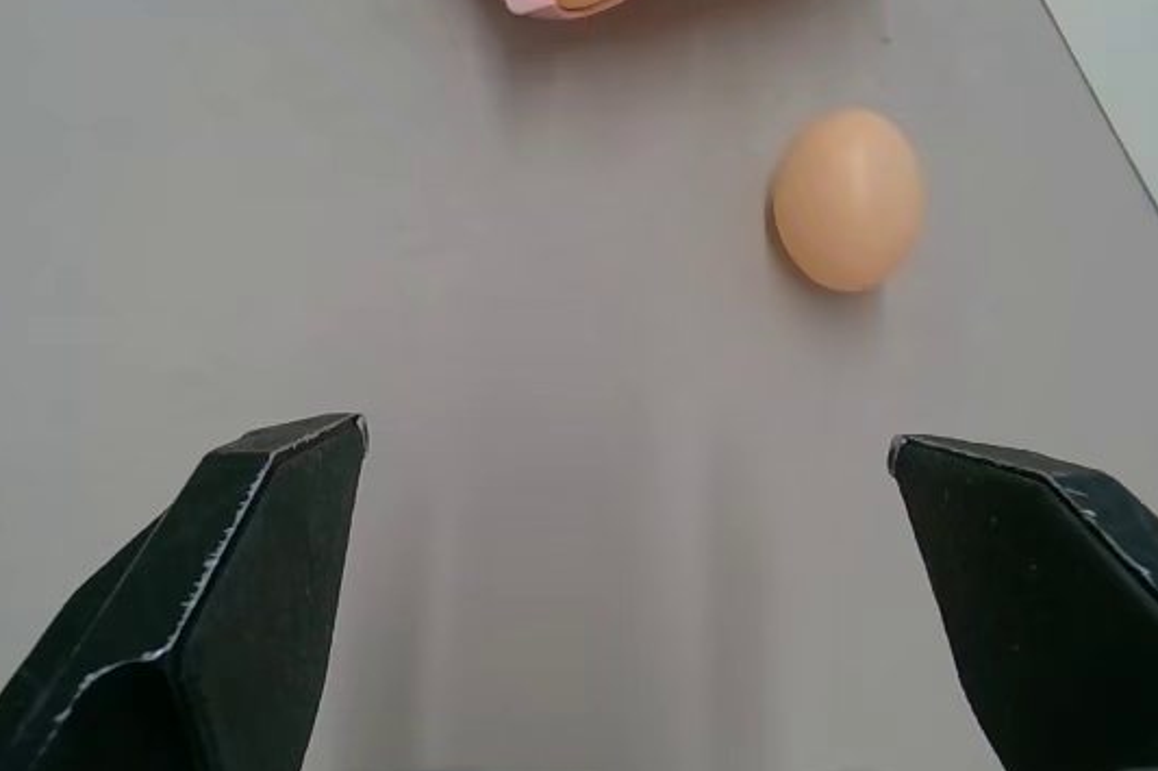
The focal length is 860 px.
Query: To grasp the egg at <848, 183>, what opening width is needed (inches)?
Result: 1.5 inches.
